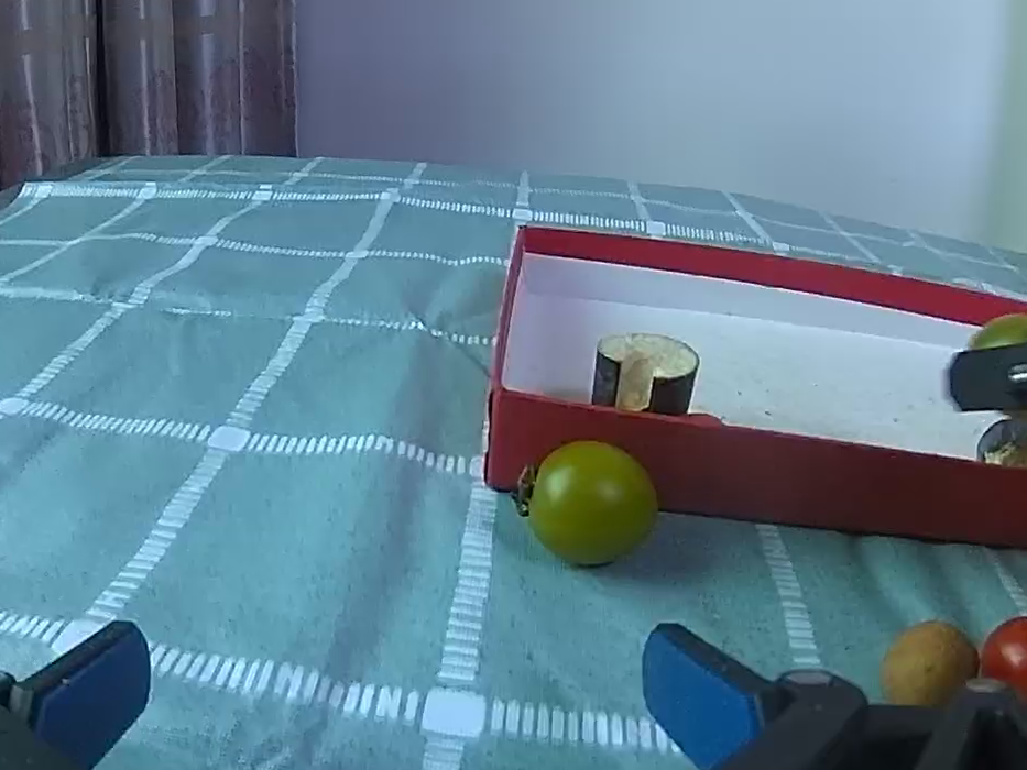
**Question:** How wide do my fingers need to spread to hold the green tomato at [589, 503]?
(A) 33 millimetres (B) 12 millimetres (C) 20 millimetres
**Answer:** (A)

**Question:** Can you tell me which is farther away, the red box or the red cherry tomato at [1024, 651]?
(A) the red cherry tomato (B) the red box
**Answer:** (B)

